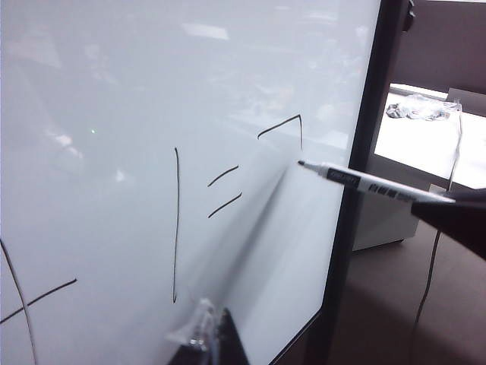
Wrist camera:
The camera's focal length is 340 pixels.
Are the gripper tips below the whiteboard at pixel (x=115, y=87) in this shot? yes
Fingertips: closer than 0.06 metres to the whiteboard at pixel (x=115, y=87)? no
